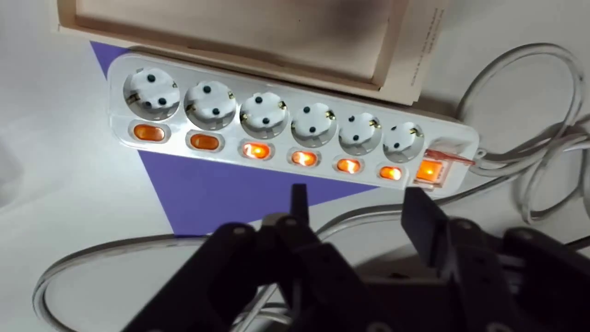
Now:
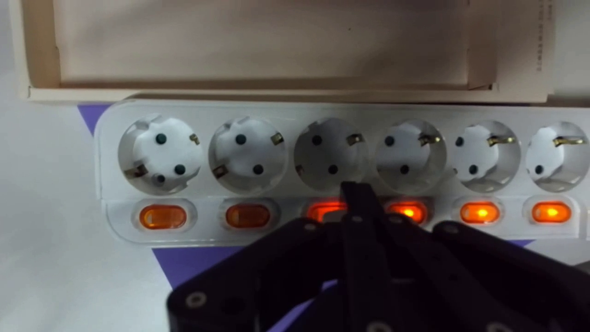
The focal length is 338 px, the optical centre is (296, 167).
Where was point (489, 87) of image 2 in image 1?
[378, 89]
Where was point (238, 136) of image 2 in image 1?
[205, 87]
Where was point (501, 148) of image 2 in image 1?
[375, 129]
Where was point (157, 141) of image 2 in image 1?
[148, 79]
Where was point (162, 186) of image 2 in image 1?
[148, 109]
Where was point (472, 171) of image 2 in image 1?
[355, 138]
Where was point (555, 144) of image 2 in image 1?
[410, 132]
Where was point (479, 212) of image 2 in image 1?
[348, 165]
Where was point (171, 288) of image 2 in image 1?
[146, 173]
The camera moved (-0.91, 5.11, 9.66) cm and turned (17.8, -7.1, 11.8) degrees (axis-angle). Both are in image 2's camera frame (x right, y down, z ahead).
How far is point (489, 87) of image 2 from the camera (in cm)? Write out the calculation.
Match in image 1: (378, 89)
Lens distortion: small
With the camera's turn undone = (378, 89) rotated by (-17.8, 7.1, -11.8) degrees = (413, 174)
Parallax in y = 174 - 87 = 87 px
Pixels from centre = 174 - 167 = 7 px
Depth = (focal length * move down - pixels from centre * move ahead) / parallax = (338 * 5.11 - 7 * 9.66) / 87 = (1727.18 - 67.62) / 87 = 1659.56 / 87 = 19.1 cm
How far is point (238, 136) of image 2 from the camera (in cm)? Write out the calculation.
Match in image 1: (205, 87)
Lens distortion: small
With the camera's turn undone = (205, 87) rotated by (-17.8, 7.1, -11.8) degrees = (247, 209)
Parallax in y = 209 - 136 = 73 px
Pixels from centre = 209 - 167 = 42 px
Depth = (focal length * move down - pixels from centre * move ahead) / parallax = (338 * 5.11 - 42 * 9.66) / 73 = (1727.18 - 405.72) / 73 = 1321.46 / 73 = 18.1 cm
